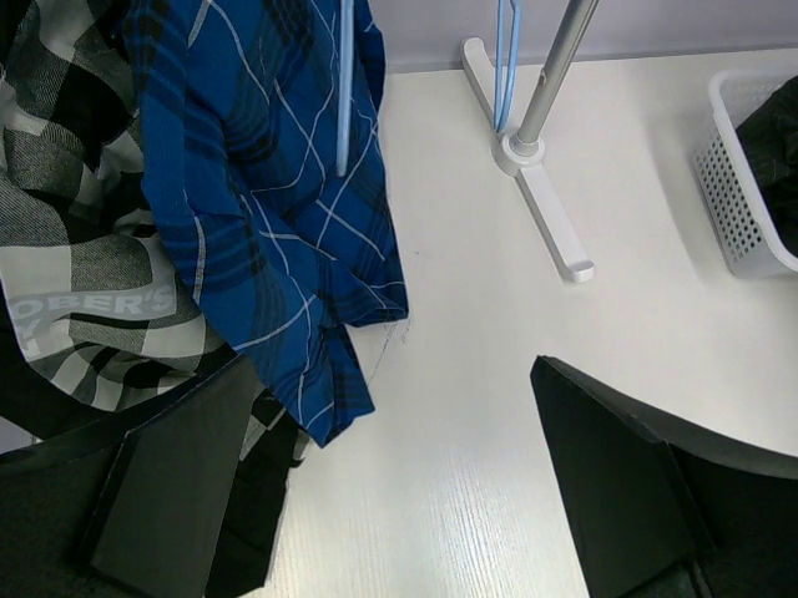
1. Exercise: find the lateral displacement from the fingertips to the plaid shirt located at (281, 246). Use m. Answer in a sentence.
To be in line with the plaid shirt located at (281, 246), the fingertips should slide 0.082m left.
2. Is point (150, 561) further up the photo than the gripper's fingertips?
No.
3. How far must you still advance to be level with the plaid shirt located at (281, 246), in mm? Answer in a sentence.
The gripper's remaining advance to be level with the plaid shirt located at (281, 246) is 167mm.
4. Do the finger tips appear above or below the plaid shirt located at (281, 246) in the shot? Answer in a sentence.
The finger tips appear below the plaid shirt located at (281, 246) in the shot.
